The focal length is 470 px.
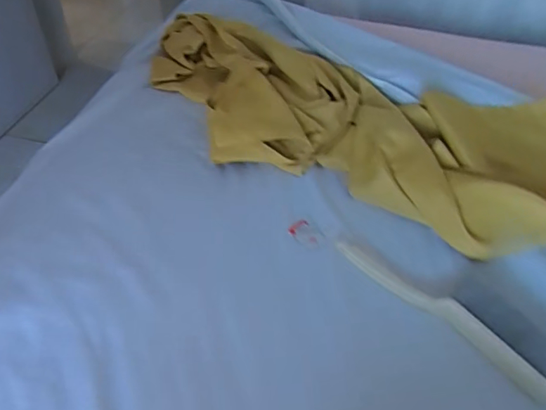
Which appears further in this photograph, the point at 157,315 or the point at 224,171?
the point at 224,171

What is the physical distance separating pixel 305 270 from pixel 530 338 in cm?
27.3

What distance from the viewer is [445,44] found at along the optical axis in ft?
3.995

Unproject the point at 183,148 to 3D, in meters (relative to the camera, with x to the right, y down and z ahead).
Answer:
(-0.151, -0.095, 0.786)

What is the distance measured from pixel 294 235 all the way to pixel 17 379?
379mm

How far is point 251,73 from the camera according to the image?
0.824 m

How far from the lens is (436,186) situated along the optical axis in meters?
0.685

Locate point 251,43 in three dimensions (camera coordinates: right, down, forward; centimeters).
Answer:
(-4.6, -33.7, 97.7)

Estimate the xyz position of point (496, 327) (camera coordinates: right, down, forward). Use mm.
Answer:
(263, 144, 569)

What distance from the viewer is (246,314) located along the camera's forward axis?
1.915 feet

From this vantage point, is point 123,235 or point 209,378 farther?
point 123,235

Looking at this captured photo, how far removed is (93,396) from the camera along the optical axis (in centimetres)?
51.1

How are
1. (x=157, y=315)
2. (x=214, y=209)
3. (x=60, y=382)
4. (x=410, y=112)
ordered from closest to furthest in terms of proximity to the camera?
(x=60, y=382) < (x=157, y=315) < (x=214, y=209) < (x=410, y=112)

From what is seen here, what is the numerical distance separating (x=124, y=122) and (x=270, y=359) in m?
0.542

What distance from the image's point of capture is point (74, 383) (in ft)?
1.699

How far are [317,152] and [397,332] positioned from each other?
329mm

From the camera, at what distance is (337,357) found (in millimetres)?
548

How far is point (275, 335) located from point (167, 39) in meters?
0.706

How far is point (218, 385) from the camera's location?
0.529 meters

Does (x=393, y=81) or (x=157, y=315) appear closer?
(x=157, y=315)

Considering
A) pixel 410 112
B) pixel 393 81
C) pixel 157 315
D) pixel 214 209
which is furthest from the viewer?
pixel 393 81

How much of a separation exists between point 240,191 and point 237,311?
0.209 metres

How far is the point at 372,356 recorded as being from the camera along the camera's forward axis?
549mm
